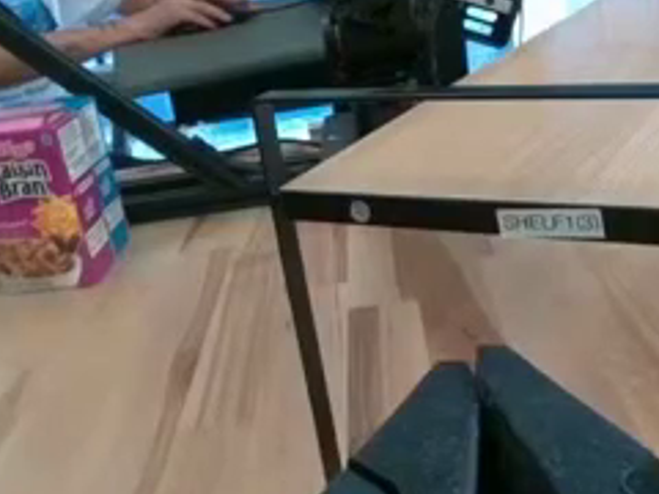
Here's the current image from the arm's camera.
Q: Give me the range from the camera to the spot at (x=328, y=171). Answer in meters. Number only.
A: 0.310
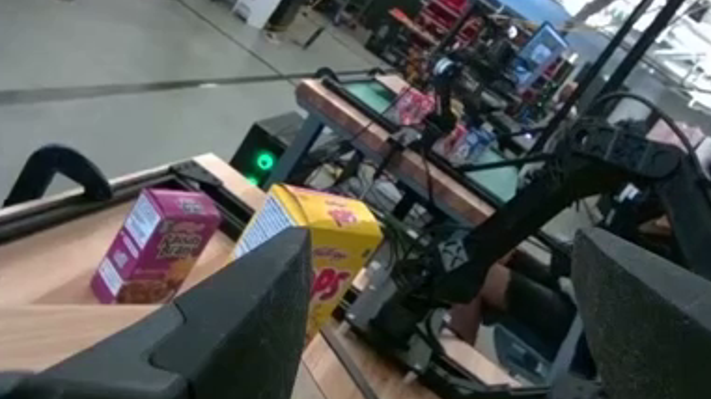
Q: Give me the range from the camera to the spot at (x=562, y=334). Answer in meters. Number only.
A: 2.053
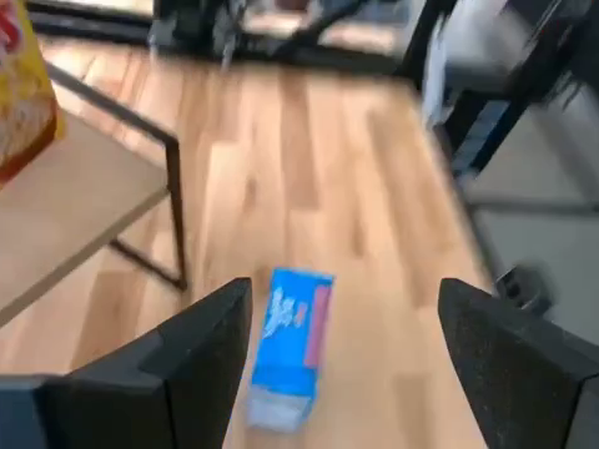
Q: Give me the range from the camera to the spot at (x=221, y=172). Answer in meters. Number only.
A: 0.495
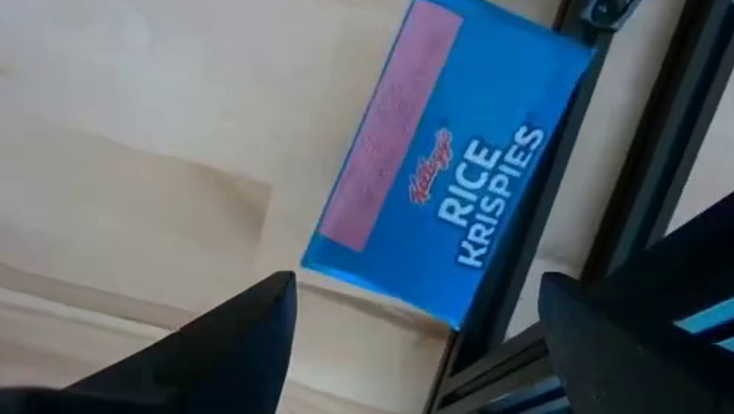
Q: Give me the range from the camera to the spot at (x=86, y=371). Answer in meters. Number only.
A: 0.257
